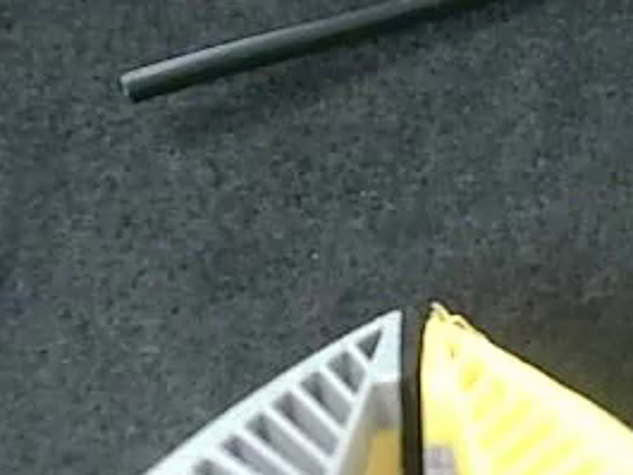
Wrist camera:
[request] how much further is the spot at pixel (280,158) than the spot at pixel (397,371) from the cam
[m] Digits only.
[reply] 0.021
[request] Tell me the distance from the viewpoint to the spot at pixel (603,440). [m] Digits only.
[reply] 0.102
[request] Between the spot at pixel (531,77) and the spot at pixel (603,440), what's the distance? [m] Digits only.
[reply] 0.052
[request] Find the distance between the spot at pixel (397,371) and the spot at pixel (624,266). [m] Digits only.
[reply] 0.035
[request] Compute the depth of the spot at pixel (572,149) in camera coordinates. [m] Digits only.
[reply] 0.134
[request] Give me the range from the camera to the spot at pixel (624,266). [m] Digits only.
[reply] 0.132
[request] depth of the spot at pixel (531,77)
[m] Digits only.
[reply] 0.135
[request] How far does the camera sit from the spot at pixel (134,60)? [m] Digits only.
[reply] 0.142
